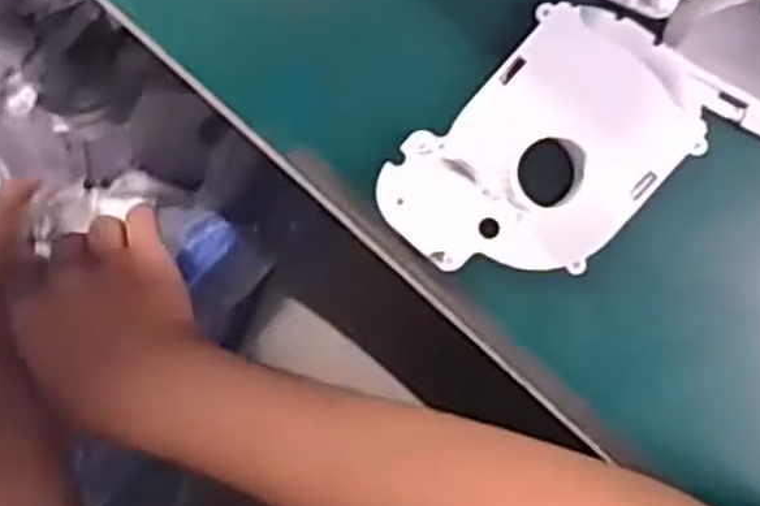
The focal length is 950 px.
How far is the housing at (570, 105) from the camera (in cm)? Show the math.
Edges: (429, 262), (654, 37)
Real span ≈ 10.8 cm
Apparent span = √((654 - 429)² + (262 - 37)²) = 318 px
Distance = focal length · real span / apparent span = 950 · 10.8 / 318 = 32.3 cm
